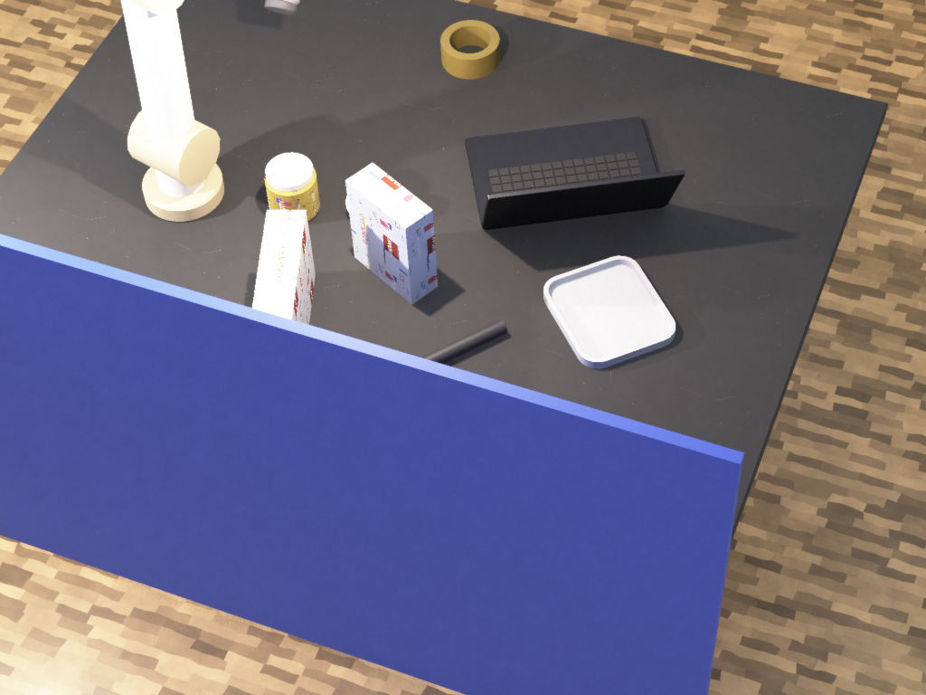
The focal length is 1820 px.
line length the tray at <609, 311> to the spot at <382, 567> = 2 ft
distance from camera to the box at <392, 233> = 10 ft
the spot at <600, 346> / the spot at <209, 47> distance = 3 ft
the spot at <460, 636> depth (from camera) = 10 ft
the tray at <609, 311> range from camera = 10 ft
